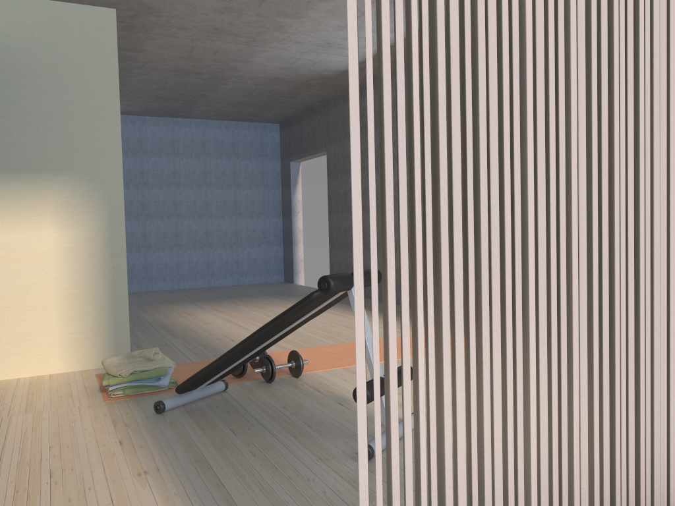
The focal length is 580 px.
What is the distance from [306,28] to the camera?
532 cm

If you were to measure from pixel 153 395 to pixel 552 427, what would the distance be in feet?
8.88

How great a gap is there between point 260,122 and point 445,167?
30.7 ft

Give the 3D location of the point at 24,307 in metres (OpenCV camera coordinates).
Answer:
(-2.08, 0.36, 3.90)

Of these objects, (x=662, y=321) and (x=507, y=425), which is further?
(x=662, y=321)

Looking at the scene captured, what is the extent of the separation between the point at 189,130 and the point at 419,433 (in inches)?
360

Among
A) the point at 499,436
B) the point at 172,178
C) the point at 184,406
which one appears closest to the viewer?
the point at 499,436

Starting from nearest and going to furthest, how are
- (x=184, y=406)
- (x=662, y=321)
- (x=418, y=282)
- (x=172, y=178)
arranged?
(x=418, y=282)
(x=662, y=321)
(x=184, y=406)
(x=172, y=178)

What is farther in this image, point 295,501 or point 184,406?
point 184,406

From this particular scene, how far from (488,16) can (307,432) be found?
2.11 m

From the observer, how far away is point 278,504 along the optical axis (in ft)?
6.62

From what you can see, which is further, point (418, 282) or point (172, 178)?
point (172, 178)

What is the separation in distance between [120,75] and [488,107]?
657 cm

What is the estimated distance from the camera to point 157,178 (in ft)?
30.6

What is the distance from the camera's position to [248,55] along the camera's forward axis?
20.0ft

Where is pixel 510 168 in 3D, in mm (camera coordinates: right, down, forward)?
(342, -168, 1157)

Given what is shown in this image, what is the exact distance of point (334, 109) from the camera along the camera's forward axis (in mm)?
8245

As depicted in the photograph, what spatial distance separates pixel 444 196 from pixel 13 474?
2187 mm

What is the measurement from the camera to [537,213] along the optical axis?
117 centimetres

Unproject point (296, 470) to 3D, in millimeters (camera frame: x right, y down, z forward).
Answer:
(-160, 855, 2300)

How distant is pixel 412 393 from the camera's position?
10.9 ft

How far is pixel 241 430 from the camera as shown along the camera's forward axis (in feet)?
9.08

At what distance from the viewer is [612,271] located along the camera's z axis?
1.27 meters
